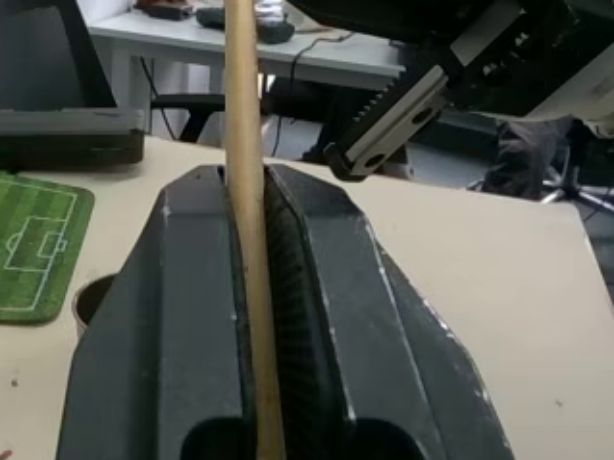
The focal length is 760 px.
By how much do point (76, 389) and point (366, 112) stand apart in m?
0.163

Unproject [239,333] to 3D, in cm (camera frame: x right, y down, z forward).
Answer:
(-0.6, 0.9, 6.6)

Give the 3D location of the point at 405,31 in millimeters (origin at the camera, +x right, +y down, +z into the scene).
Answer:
(23, -48, 185)

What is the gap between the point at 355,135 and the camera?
0.215 metres

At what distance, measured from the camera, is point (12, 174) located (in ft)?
2.103

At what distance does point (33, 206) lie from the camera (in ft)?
1.862

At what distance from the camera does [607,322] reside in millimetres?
539

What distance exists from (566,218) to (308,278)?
65.8 centimetres

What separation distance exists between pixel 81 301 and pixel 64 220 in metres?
0.243

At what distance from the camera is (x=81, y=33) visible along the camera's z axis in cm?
115.4

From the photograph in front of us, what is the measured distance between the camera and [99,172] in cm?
66.1

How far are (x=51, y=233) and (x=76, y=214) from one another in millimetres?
38

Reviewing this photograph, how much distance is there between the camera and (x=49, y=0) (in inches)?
42.93

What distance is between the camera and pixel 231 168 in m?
0.090

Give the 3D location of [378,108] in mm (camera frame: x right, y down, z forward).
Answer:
(19, -34, 214)

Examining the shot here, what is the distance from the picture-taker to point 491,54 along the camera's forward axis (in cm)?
19.3
